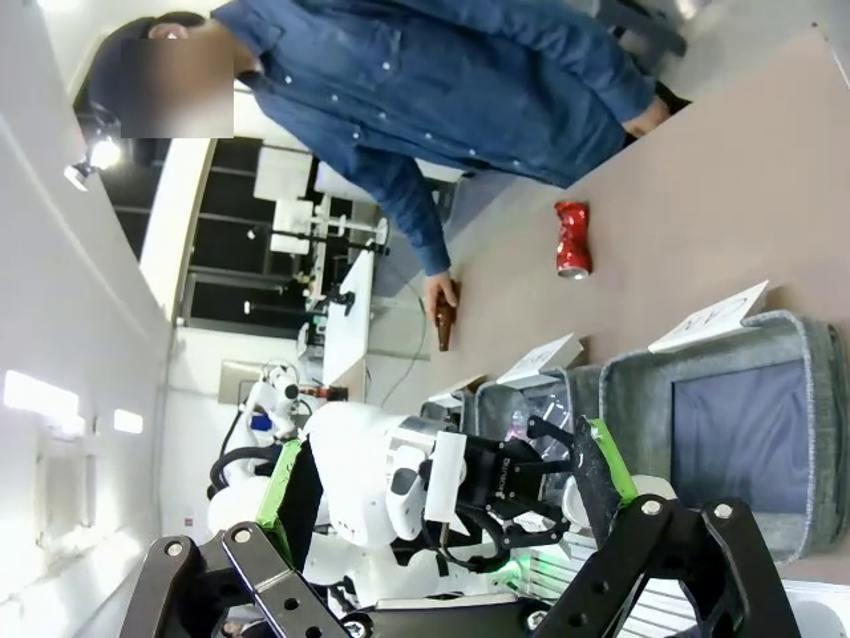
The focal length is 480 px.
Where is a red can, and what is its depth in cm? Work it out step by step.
Pixel: (571, 239)
Endpoints: (572, 202), (574, 278)
Size in the image = √((574 − 572)² + (278 − 202)²) = 76 px
Physical size ≈ 12.7 cm
Distance = focal length × physical size / size in the image = 480 × 12.7 / 76 = 80.2 cm
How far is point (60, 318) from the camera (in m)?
2.299
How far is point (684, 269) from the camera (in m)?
0.566
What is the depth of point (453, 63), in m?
0.675
